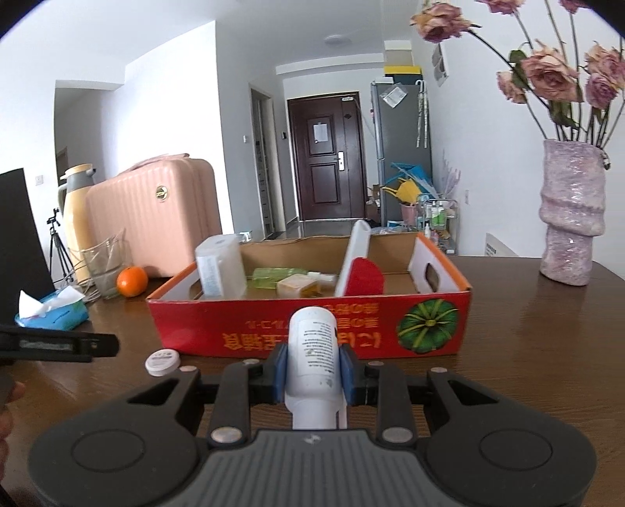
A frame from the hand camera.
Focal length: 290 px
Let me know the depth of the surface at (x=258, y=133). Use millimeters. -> 3437 millimeters
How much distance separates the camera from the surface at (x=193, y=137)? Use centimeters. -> 251 centimeters
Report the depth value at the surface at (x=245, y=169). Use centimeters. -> 305 centimeters
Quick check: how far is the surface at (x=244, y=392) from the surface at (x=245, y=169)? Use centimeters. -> 333 centimeters
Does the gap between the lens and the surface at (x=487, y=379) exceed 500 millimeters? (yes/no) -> no
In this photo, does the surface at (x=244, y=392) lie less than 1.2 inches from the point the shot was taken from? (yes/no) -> no
